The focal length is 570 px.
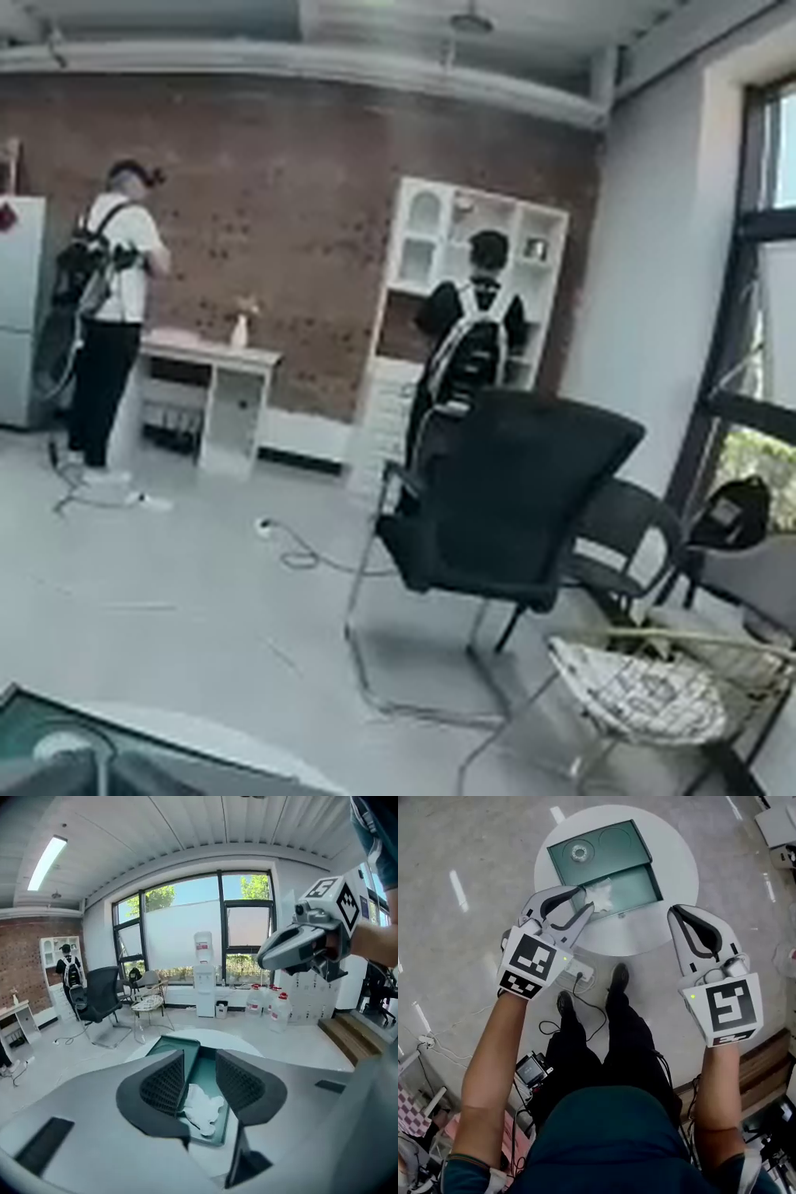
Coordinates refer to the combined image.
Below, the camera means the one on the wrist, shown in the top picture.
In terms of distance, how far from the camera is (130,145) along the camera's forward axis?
3.498 meters

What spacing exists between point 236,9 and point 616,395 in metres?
3.208

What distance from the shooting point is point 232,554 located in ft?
7.725

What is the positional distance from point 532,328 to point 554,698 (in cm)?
238.2

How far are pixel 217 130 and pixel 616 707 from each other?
374.0cm

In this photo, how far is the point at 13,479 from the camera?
240.3 cm

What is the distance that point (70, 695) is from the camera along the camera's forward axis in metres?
1.207

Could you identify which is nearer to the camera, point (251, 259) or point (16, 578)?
point (16, 578)

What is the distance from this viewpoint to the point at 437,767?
1.491m

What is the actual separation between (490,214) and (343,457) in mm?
1810

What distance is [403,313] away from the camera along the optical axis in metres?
3.886

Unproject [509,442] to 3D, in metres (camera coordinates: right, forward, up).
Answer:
(0.282, 1.569, -0.106)

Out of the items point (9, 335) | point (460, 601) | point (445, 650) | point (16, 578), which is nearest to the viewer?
point (16, 578)

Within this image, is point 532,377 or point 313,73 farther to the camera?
point 532,377

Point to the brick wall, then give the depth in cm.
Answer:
(221, 214), 368.8 cm

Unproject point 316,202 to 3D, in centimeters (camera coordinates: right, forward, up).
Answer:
(-46.4, 379.3, 127.4)

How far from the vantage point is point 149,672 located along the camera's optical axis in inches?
56.15

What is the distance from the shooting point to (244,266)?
377.2cm
